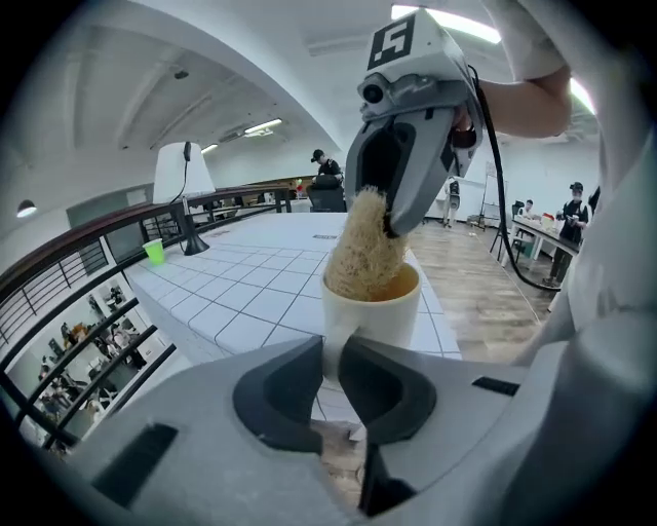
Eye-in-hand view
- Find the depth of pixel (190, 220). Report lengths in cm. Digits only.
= 40.2
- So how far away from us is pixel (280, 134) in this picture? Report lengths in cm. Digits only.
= 311.4
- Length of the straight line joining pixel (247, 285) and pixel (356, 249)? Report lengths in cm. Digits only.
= 24.4
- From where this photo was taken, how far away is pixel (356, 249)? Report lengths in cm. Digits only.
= 10.5
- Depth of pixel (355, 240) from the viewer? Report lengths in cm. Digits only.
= 10.3
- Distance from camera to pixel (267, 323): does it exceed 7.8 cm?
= yes
